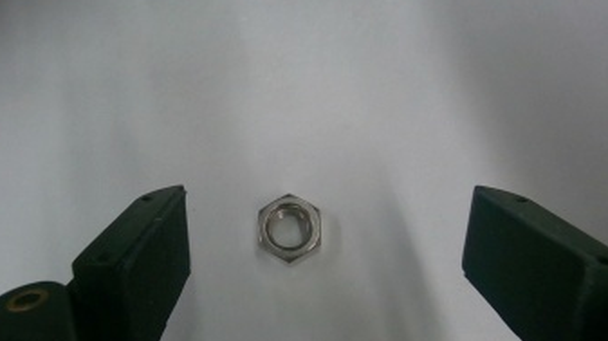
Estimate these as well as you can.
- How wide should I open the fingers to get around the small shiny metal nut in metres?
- 0.020 metres
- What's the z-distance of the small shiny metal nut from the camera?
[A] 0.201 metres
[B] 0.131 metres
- B
